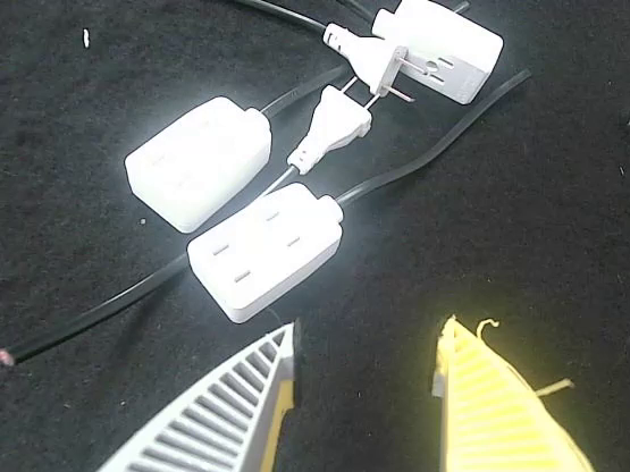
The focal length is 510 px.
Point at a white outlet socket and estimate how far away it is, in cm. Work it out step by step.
Position in the image: (265, 249)
Edges: (205, 289), (337, 202)
Span in pixels = √((337 - 205)² + (289 - 202)²) = 158 px
Actual span ≈ 5.7 cm
Distance = focal length · actual span / span in pixels = 510 · 5.7 / 158 = 18.4 cm
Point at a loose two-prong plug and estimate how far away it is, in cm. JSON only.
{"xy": [363, 56], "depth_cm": 22.5}
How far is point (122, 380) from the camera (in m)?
0.167
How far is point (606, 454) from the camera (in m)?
0.189
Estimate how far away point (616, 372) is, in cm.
20.3
